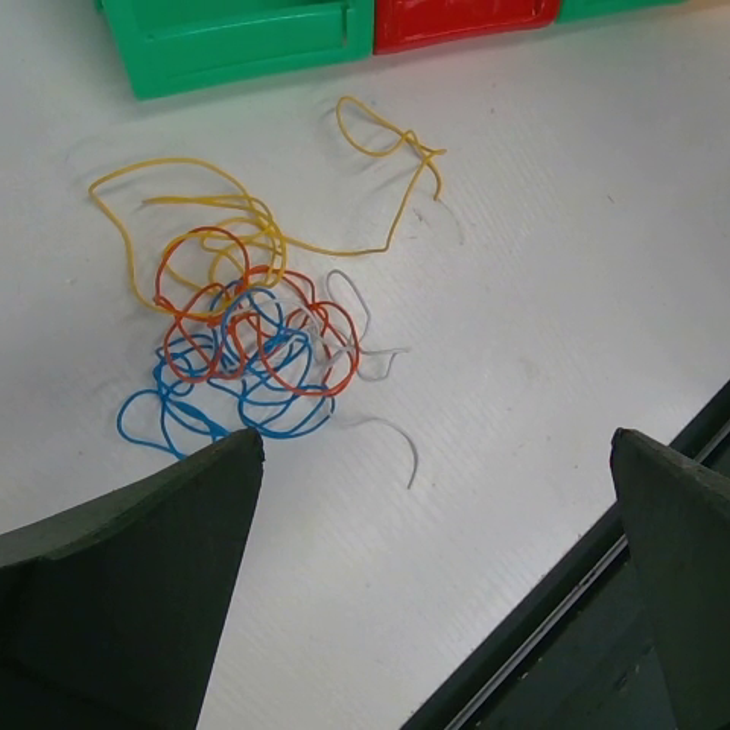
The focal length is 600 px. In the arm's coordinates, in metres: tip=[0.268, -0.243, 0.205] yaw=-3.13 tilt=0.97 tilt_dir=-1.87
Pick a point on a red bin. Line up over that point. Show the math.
Red bin: pixel (405, 23)
Going straight down, the gripper lands at: (297, 412)
Error right in the picture ~ 0.045 m
Error up in the picture ~ 0.202 m
Picture right, in the arm's axes = (cos(yaw), sin(yaw)) = (cos(-3.13), sin(-3.13)) = (-1.000, -0.012)
Picture up, in the arm's axes = (-sin(yaw), cos(yaw)) = (0.012, -1.000)
Move = error right * picture right + error up * picture up = 0.045 * (-1.000, -0.012) + 0.202 * (0.012, -1.000) = (-0.043, -0.203) m
Goal = tip + move = (0.268, -0.243) + (-0.043, -0.203) = (0.225, -0.446) m
Distance to move = sqrt((-0.043)**2 + (-0.203)**2) = 0.208 m
Lined up to begin with (within 0.02 m)? 0.208 >= 0.02, so no
